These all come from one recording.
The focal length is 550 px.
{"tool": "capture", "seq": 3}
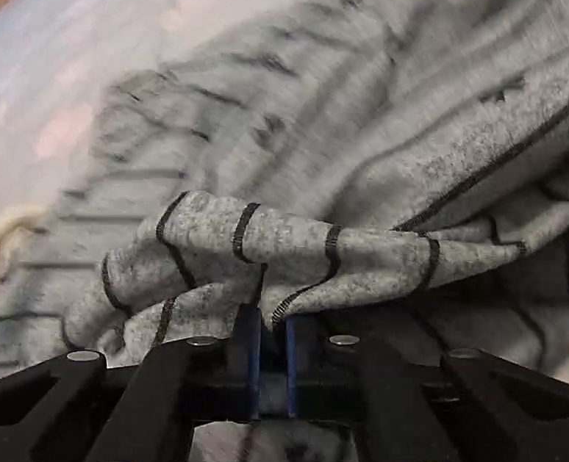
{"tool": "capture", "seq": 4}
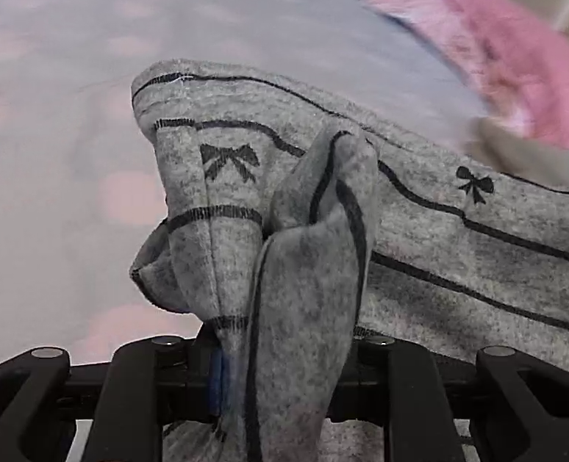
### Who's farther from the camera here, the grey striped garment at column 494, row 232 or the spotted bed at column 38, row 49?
The spotted bed.

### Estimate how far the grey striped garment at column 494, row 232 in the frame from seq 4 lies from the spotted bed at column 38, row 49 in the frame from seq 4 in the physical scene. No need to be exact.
58 cm.

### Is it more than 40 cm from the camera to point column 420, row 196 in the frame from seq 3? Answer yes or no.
No.

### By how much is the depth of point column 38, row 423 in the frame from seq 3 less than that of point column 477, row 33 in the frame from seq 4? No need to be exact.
111 cm.

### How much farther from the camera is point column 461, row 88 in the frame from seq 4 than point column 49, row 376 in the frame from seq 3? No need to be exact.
103 cm.

